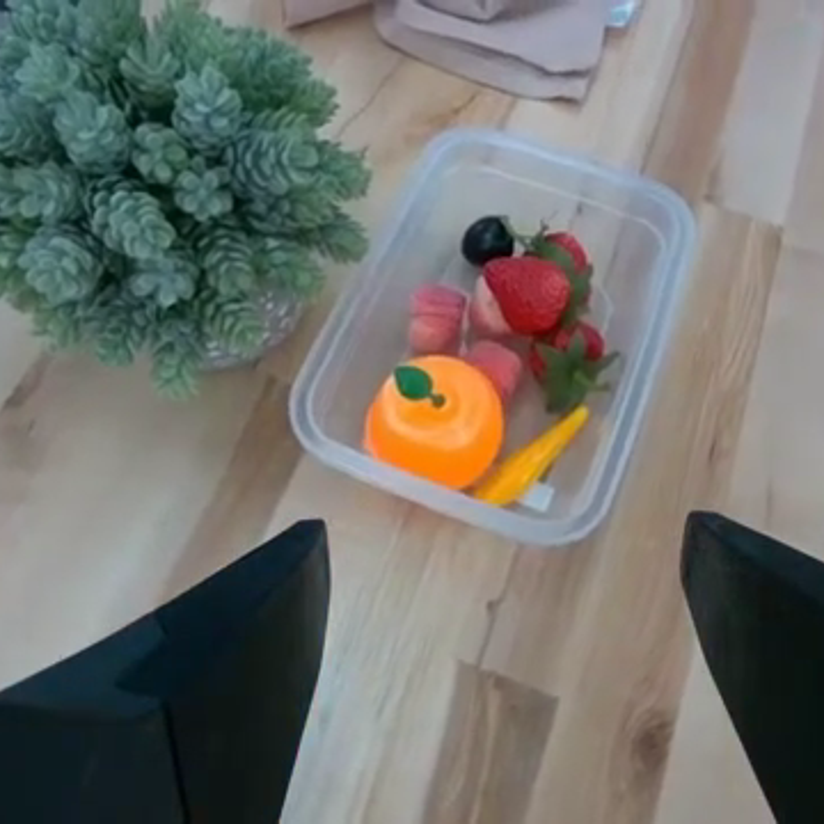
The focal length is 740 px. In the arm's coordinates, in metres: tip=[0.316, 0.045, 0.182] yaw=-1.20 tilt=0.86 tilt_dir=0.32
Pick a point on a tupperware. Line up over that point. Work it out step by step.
Tupperware: pixel (486, 172)
Where the gripper would land: (433, 722)
Error right in the image: about 0.026 m
Error up in the image: about 0.266 m
Image right, in the arm's axes = (cos(yaw), sin(yaw)) = (cos(-1.20), sin(-1.20)) = (0.362, -0.932)
Image up, in the arm's axes = (-sin(yaw), cos(yaw)) = (0.932, 0.362)
Move = error right * image right + error up * image up = 0.026 * (0.362, -0.932) + 0.266 * (0.932, 0.362) = (0.257, 0.072) m
Goal = tip + move = (0.316, 0.045) + (0.257, 0.072) = (0.573, 0.117) m
Distance to move = sqrt(0.257^2 + 0.072^2) = 0.267 m
Already lined up (within 0.02 m)? 0.267 >= 0.02, so no
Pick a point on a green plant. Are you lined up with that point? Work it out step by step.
Green plant: pixel (140, 184)
Where the gripper would land: (433, 722)
Error right in the image: about -0.099 m
Error up in the image: about 0.140 m
Image right, in the arm's axes = (cos(yaw), sin(yaw)) = (cos(-1.20), sin(-1.20)) = (0.362, -0.932)
Image up, in the arm's axes = (-sin(yaw), cos(yaw)) = (0.932, 0.362)
Move = error right * image right + error up * image up = -0.099 * (0.362, -0.932) + 0.140 * (0.932, 0.362) = (0.095, 0.143) m
Goal = tip + move = (0.316, 0.045) + (0.095, 0.143) = (0.411, 0.188) m
Distance to move = sqrt(0.095^2 + 0.143^2) = 0.172 m
Lined up (within 0.02 m)? 0.172 >= 0.02, so no
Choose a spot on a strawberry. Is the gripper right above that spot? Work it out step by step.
Strawberry: pixel (527, 282)
Where the gripper would land: (433, 722)
Error right in the image: about 0.035 m
Error up in the image: about 0.160 m
Image right, in the arm's axes = (cos(yaw), sin(yaw)) = (cos(-1.20), sin(-1.20)) = (0.362, -0.932)
Image up, in the arm's axes = (-sin(yaw), cos(yaw)) = (0.932, 0.362)
Move = error right * image right + error up * image up = 0.035 * (0.362, -0.932) + 0.160 * (0.932, 0.362) = (0.162, 0.025) m
Goal = tip + move = (0.316, 0.045) + (0.162, 0.025) = (0.478, 0.070) m
Distance to move = sqrt(0.162^2 + 0.025^2) = 0.164 m
Lined up (within 0.02 m)? 0.164 >= 0.02, so no
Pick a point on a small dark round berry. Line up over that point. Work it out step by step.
Small dark round berry: pixel (486, 243)
Where the gripper would land: (433, 722)
Error right in the image: about 0.022 m
Error up in the image: about 0.204 m
Image right, in the arm's axes = (cos(yaw), sin(yaw)) = (cos(-1.20), sin(-1.20)) = (0.362, -0.932)
Image up, in the arm's axes = (-sin(yaw), cos(yaw)) = (0.932, 0.362)
Move = error right * image right + error up * image up = 0.022 * (0.362, -0.932) + 0.204 * (0.932, 0.362) = (0.198, 0.053) m
Goal = tip + move = (0.316, 0.045) + (0.198, 0.053) = (0.514, 0.098) m
Distance to move = sqrt(0.198^2 + 0.053^2) = 0.205 m
Already lined up (within 0.02 m)? 0.205 >= 0.02, so no
